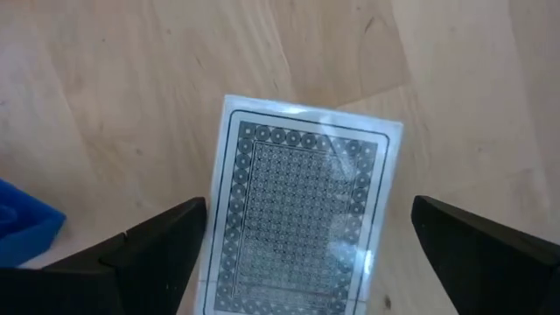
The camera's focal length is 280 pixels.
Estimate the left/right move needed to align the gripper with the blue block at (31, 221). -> Something like 11.0 centimeters left.
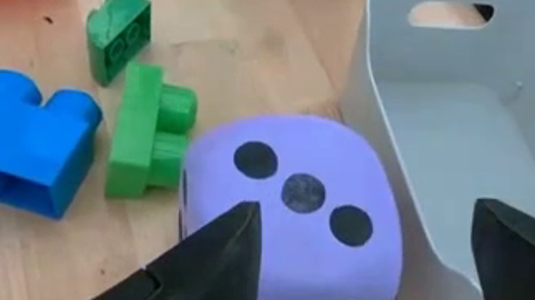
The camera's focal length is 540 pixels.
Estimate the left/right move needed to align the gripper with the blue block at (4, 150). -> Something like 14.7 centimeters left.
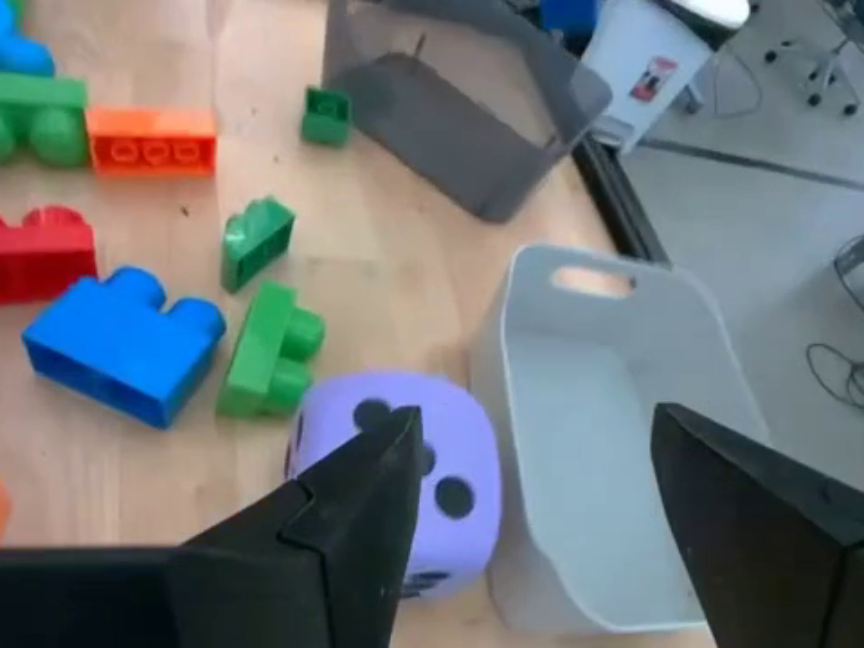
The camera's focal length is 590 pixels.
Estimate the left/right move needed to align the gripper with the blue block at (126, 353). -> Something like 16.4 centimeters left.
